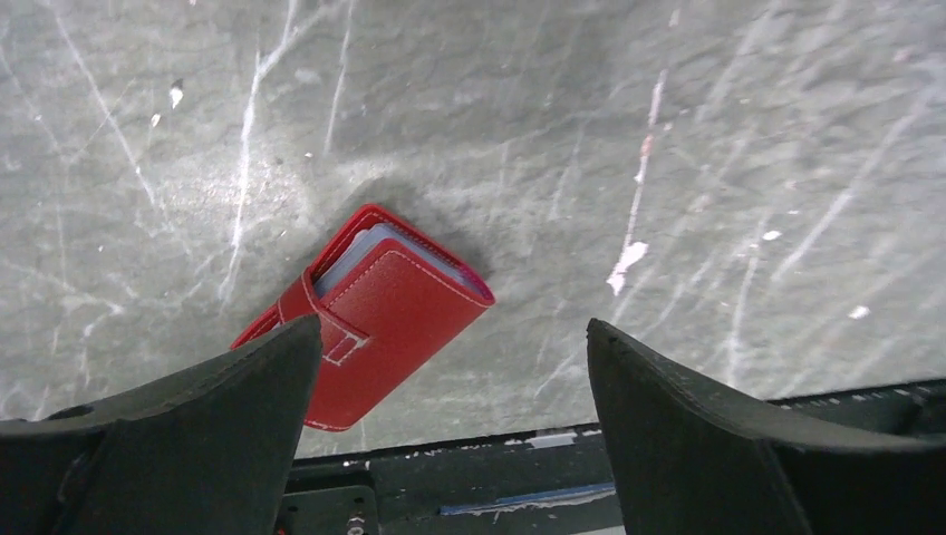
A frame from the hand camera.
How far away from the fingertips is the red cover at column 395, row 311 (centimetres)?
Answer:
5.7cm
